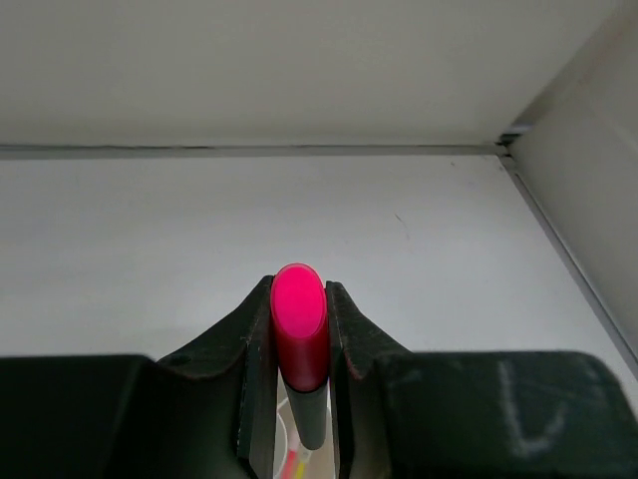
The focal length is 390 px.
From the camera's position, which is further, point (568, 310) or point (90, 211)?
point (568, 310)

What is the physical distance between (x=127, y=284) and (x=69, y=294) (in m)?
0.051

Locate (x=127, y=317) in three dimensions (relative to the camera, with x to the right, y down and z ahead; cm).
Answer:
(-19.0, 7.1, 37.8)

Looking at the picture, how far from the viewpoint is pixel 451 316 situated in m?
0.490

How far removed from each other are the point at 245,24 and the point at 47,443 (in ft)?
1.469

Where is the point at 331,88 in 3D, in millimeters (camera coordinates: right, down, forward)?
(12, -204, 507)

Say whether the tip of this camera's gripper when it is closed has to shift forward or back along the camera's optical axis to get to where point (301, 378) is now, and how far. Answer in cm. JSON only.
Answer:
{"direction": "back", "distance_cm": 3.1}

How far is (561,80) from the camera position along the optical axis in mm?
631

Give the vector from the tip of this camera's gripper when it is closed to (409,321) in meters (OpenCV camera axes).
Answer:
(0.111, 0.076, 0.319)

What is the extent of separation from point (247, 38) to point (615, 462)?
0.465 meters

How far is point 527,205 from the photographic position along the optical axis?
65.3 centimetres

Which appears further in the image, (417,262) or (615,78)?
(615,78)

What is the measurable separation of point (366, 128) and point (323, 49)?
0.165 meters

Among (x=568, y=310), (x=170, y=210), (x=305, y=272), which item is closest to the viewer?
(x=305, y=272)

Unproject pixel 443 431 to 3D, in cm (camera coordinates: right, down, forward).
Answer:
(1.0, 1.5, 3.1)

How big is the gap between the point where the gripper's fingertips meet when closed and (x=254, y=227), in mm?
337

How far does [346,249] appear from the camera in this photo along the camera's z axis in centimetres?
49.7

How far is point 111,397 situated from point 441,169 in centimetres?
64.9

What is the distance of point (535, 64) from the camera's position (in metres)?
0.570

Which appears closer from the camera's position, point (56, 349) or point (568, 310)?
point (56, 349)

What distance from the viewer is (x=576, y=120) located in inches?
25.73

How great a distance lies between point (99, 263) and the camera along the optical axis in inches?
15.66

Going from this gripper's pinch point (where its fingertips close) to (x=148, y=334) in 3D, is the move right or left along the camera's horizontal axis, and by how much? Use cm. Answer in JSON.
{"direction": "left", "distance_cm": 16.3}

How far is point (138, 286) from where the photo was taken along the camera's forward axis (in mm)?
397

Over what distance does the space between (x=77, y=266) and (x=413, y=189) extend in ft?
1.468

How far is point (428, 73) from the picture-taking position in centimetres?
53.0

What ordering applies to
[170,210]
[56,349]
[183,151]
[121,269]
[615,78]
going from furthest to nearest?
[615,78]
[183,151]
[170,210]
[121,269]
[56,349]
